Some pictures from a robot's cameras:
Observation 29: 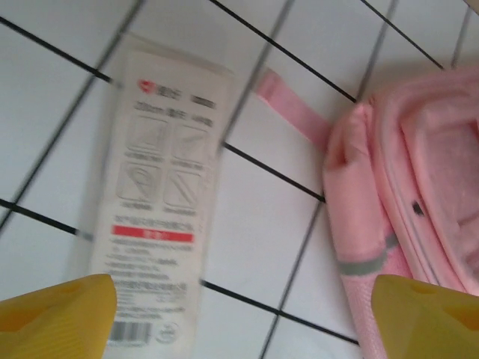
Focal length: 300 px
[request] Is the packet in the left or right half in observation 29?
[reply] Left
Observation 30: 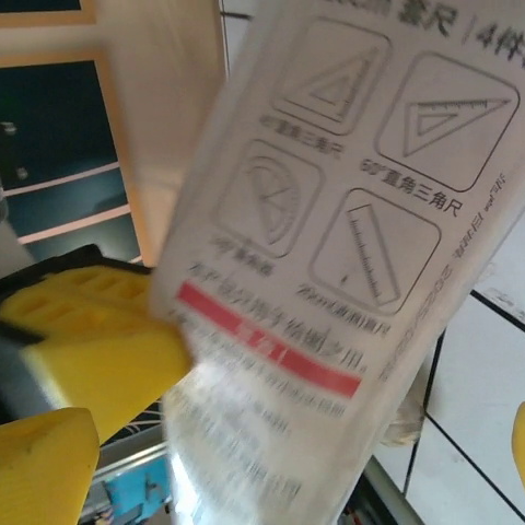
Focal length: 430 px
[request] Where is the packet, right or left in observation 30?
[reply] Right
